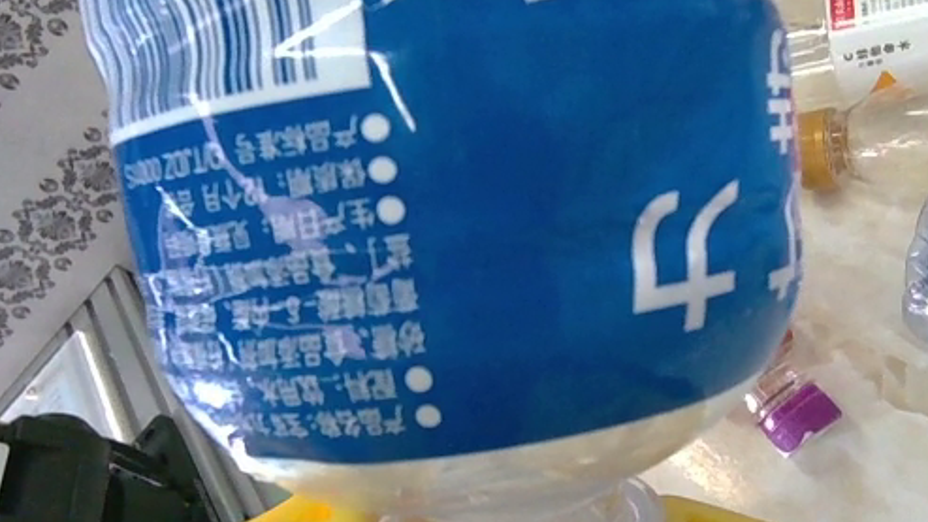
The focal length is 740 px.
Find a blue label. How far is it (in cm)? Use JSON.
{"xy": [465, 108], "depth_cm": 5.1}
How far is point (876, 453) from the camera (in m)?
0.321
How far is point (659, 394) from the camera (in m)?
0.058
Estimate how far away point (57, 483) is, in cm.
41.1
